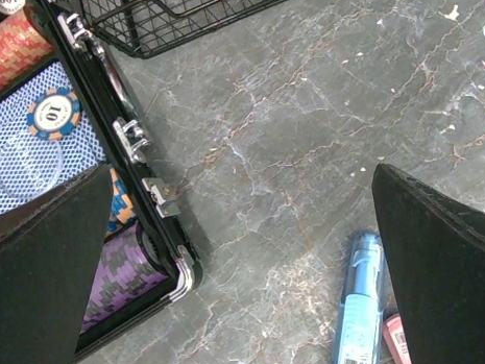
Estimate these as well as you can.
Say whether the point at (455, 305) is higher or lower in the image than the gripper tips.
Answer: lower
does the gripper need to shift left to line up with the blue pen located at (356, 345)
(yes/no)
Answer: no
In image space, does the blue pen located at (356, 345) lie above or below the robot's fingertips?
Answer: below
